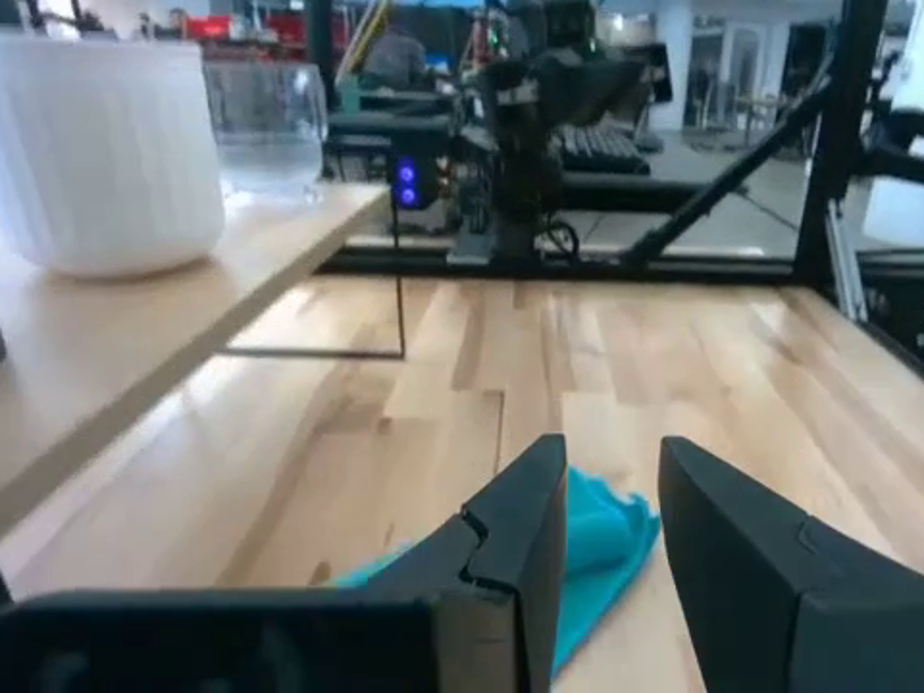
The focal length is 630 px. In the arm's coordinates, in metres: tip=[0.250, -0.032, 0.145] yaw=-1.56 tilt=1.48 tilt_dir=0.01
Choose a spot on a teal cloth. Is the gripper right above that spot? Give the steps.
Teal cloth: at (611, 522)
Spot straight below the gripper: below the picture
Error right in the picture: about 0.021 m
Error up in the picture: about 0.159 m
Picture right, in the arm's axes = (cos(yaw), sin(yaw)) = (cos(-1.56), sin(-1.56)) = (0.011, -1.000)
Picture up, in the arm's axes = (-sin(yaw), cos(yaw)) = (1.000, 0.011)
Move = error right * picture right + error up * picture up = 0.021 * (0.011, -1.000) + 0.159 * (1.000, 0.011) = (0.159, -0.019) m
Goal = tip + move = (0.250, -0.032) + (0.159, -0.019) = (0.409, -0.051) m
Distance to move = sqrt(0.159^2 + (-0.019)^2) = 0.160 m
Lined up (within 0.02 m)? 0.160 >= 0.02, so no
